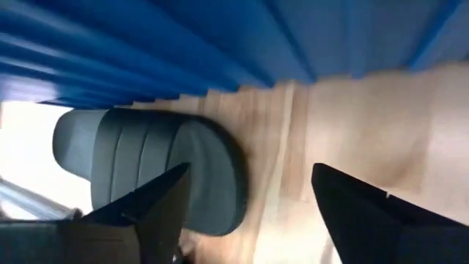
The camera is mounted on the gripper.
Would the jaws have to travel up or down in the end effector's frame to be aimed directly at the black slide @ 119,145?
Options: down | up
down
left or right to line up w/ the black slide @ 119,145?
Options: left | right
left
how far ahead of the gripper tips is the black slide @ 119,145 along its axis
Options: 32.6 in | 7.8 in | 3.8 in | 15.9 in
3.8 in
